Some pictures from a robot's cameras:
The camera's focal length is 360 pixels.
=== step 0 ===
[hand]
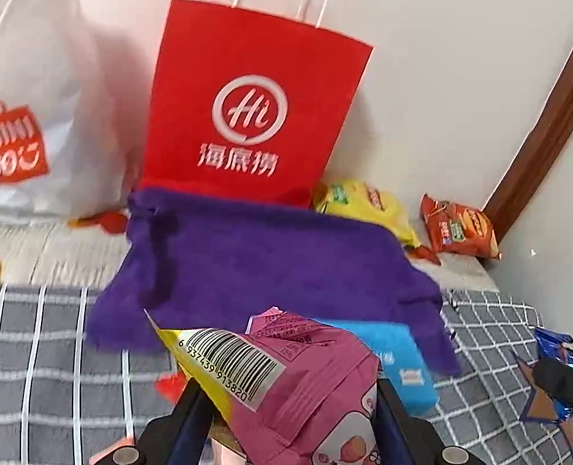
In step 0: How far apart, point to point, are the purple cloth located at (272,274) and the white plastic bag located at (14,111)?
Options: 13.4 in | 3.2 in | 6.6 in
13.4 in
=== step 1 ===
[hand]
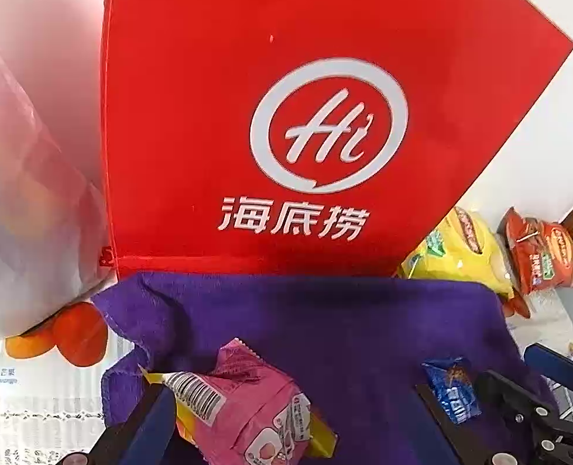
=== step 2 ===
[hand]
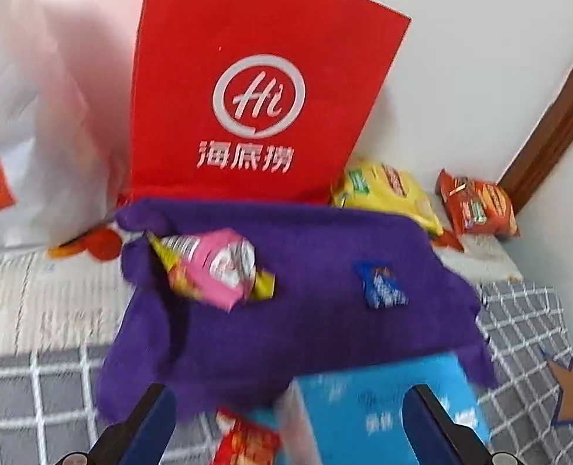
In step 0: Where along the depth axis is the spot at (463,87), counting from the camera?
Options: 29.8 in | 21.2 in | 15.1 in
21.2 in
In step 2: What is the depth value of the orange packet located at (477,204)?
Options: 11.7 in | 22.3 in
22.3 in
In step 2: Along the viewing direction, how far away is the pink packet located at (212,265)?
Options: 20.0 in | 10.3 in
10.3 in
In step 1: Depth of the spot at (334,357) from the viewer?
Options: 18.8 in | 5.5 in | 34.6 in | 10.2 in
10.2 in
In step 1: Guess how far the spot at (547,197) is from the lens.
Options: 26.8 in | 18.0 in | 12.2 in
18.0 in
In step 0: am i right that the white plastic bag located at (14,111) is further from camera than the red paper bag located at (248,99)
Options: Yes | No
No
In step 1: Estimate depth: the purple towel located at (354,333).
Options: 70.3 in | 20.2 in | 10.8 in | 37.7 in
10.8 in
